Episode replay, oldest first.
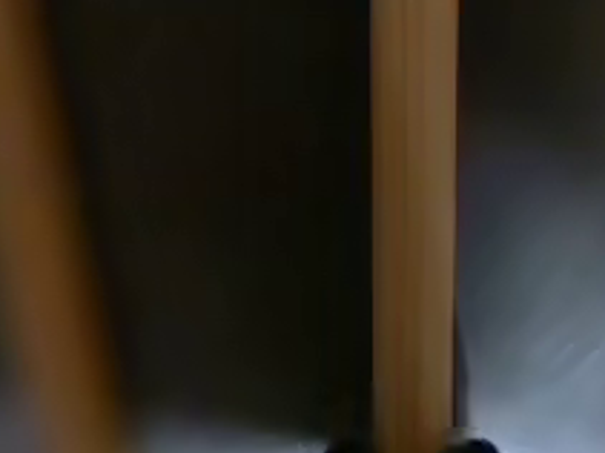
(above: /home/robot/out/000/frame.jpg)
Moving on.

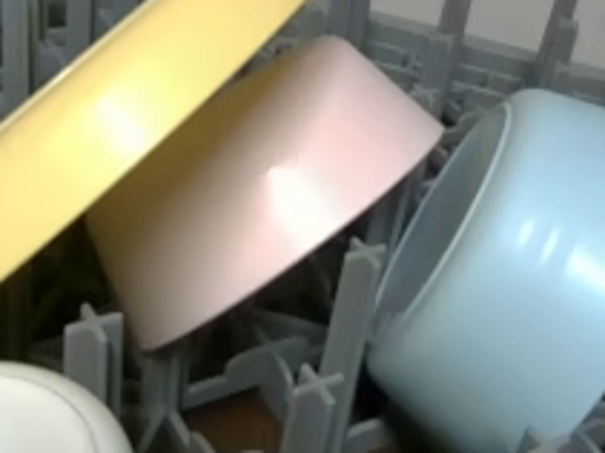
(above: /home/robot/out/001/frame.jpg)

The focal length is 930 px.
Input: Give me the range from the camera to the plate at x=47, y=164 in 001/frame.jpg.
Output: Around 190 mm.
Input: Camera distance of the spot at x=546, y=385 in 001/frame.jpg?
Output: Estimated at 228 mm.
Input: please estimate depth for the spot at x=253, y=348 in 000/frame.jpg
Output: Roughly 94 mm.
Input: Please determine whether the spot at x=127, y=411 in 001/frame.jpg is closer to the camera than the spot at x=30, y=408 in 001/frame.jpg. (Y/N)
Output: N.
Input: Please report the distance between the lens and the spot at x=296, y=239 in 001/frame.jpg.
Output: Around 246 mm.
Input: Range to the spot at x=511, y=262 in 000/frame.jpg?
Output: 91 mm or so.
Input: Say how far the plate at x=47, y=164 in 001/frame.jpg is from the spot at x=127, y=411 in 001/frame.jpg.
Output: ~129 mm
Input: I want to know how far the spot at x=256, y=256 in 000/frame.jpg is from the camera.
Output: It's about 91 mm away.
